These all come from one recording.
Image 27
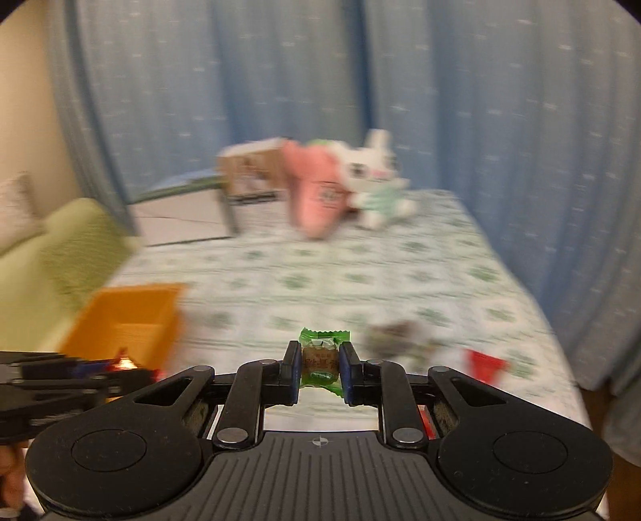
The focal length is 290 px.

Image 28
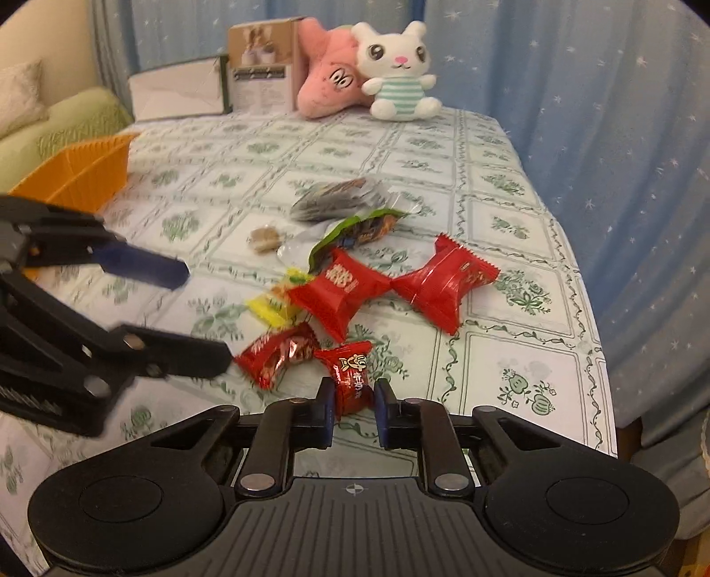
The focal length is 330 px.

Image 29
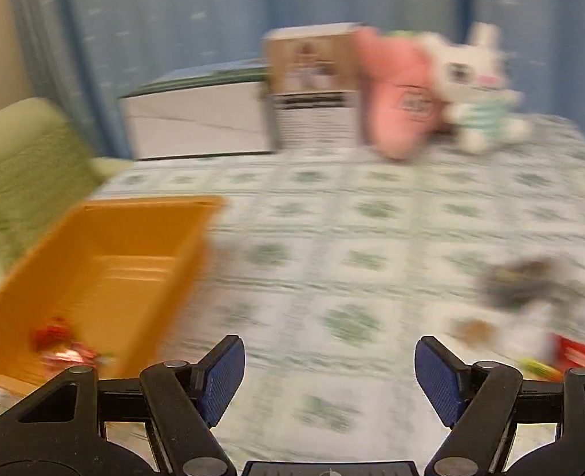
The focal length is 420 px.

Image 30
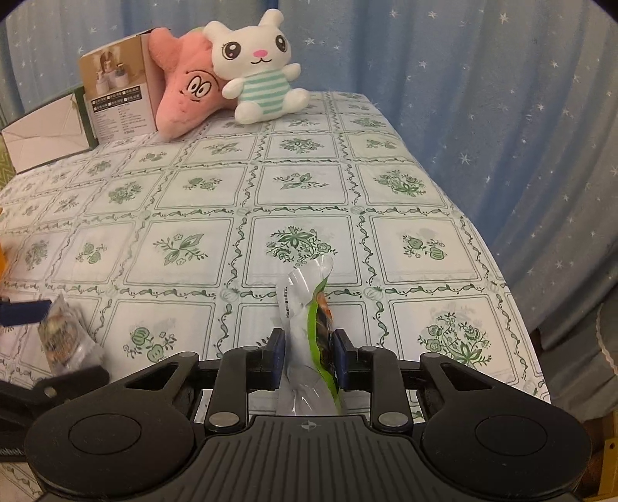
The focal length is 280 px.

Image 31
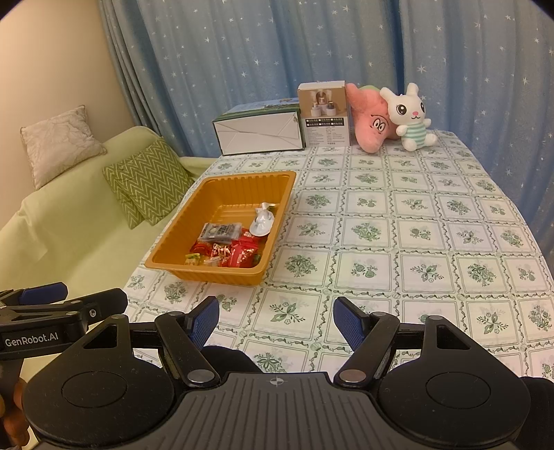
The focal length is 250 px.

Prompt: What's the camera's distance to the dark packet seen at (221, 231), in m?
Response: approximately 0.484 m

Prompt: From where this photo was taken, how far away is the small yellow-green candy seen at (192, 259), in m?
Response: approximately 0.466 m

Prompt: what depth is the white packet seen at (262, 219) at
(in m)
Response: approximately 0.478 m

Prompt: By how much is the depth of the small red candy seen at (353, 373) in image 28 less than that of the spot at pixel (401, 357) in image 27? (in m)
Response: 0.169 m

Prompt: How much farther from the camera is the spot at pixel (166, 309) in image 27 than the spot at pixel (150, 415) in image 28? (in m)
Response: 0.214 m

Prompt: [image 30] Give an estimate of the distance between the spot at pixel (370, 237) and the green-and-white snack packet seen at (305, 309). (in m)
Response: approximately 0.120 m

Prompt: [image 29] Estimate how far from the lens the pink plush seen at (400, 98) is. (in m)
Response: approximately 0.597 m

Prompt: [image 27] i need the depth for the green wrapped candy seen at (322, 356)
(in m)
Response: approximately 0.133 m

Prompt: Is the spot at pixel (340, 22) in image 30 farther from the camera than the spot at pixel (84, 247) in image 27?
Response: no

